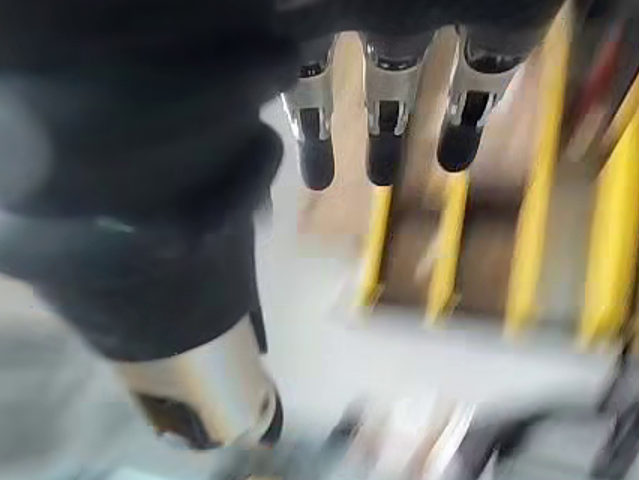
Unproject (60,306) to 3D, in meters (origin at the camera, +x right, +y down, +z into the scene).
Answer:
(-0.050, 0.013, 0.093)

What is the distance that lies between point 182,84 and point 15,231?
4.0 cm

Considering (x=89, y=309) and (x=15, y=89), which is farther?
(x=89, y=309)

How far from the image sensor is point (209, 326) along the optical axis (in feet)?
0.356

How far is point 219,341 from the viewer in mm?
113

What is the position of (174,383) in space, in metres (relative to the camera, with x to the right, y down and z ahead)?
(-0.036, 0.036, 0.117)

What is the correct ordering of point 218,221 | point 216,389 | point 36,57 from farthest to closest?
point 216,389 → point 218,221 → point 36,57

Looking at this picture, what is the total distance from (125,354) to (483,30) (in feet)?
0.324

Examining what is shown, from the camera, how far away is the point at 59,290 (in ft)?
0.289

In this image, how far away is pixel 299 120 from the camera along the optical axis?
148 millimetres

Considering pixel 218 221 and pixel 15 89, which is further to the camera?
pixel 218 221

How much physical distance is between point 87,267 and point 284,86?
0.161 ft

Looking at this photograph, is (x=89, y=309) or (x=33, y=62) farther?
(x=89, y=309)

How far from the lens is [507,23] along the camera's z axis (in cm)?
6.8

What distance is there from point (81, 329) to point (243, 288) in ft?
0.111

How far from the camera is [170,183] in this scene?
0.071 m

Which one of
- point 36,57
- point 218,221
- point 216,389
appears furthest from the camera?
point 216,389

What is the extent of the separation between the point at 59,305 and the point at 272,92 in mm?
62

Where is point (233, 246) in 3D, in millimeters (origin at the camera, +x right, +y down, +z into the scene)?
(-17, 1, 91)

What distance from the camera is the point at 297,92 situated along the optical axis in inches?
5.28

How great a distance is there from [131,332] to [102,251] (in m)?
0.027

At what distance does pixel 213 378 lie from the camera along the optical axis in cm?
12.1

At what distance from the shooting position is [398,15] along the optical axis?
5.8 cm
